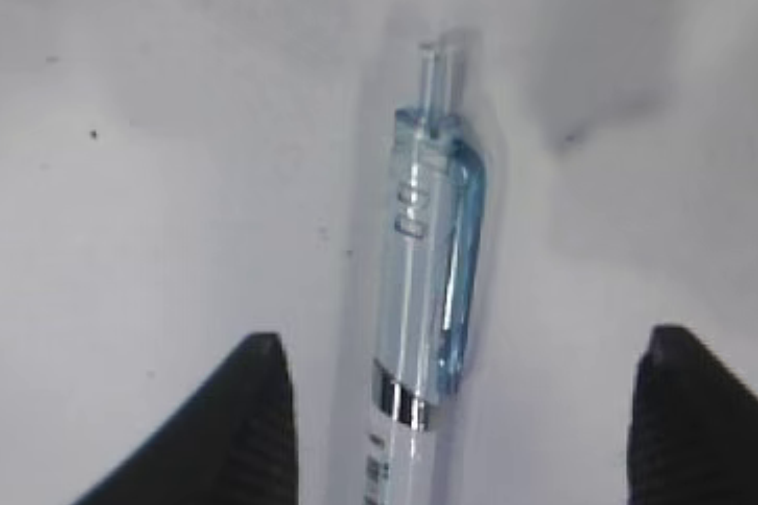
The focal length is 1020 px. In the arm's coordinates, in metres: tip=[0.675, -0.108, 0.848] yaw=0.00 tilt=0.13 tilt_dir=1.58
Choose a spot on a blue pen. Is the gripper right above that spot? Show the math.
Blue pen: pixel (437, 174)
Where the gripper would land: (452, 224)
Error right in the image ≈ -0.003 m
Error up in the image ≈ 0.008 m
Image right, in the arm's axes = (cos(yaw), sin(yaw)) = (cos(0.00), sin(0.00)) = (1.000, 0.000)
Image up, in the arm's axes = (-sin(yaw), cos(yaw)) = (0.000, 1.000)
Move = error right × image right + error up × image up = -0.003 × (1.000, 0.000) + 0.008 × (0.000, 1.000) = (-0.003, 0.008) m
New position = tip + move = (0.675, -0.108) + (-0.003, 0.008) = (0.672, -0.100) m
Distance to move = √((-0.003)² + 0.008²) = 0.009 m
Lined up (within 0.02 m)? 0.009 < 0.02, so yes
